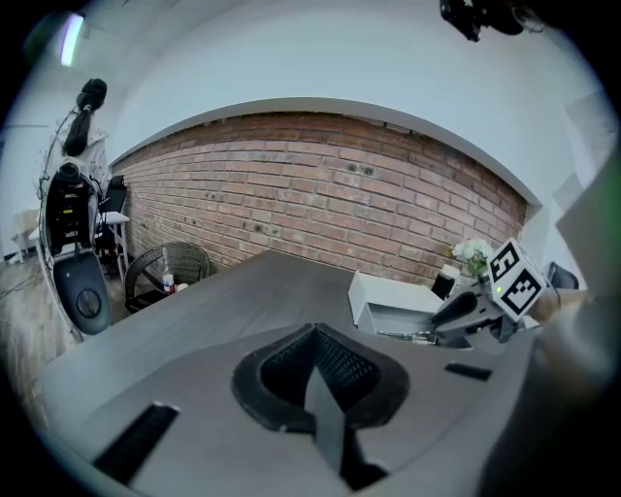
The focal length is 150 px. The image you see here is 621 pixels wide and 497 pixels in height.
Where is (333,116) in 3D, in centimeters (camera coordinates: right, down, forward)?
(9.2, -60.1, 52.4)

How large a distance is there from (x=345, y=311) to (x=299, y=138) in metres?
0.723

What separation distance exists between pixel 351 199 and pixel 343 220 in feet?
0.320

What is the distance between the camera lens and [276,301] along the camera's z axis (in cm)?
34.1

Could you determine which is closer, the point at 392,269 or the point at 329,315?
the point at 329,315

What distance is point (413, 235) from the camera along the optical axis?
0.567 m

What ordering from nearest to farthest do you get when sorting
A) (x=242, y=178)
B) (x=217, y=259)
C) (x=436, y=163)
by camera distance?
(x=436, y=163)
(x=242, y=178)
(x=217, y=259)

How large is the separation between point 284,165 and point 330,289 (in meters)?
0.575

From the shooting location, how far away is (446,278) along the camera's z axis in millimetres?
440

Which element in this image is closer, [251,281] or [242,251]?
[251,281]

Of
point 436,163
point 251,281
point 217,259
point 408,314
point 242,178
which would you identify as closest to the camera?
point 408,314

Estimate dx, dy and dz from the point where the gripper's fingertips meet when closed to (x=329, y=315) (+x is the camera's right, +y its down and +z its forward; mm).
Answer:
(32, 105, 222)

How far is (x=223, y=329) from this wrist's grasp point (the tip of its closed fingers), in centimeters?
22.1

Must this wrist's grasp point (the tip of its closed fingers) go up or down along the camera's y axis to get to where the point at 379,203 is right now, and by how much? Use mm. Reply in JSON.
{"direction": "up", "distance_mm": 250}

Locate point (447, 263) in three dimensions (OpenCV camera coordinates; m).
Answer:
(0.644, 0.066, 0.552)

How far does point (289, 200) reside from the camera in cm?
64.6

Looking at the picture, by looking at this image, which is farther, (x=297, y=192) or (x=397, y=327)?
(x=297, y=192)

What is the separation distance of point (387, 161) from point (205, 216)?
1014mm

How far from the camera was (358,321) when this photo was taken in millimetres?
304

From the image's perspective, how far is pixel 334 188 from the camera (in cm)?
59.8

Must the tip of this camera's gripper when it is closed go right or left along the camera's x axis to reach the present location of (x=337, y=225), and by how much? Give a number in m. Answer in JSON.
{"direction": "right", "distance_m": 0.098}

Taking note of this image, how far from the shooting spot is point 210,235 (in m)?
0.778

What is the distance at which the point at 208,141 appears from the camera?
0.664 metres

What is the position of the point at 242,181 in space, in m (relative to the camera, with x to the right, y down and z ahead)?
(-0.365, -0.356, 0.673)

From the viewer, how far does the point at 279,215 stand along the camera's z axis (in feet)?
2.199

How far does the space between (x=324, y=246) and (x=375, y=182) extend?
35.4cm

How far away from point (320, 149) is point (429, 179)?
0.496 meters
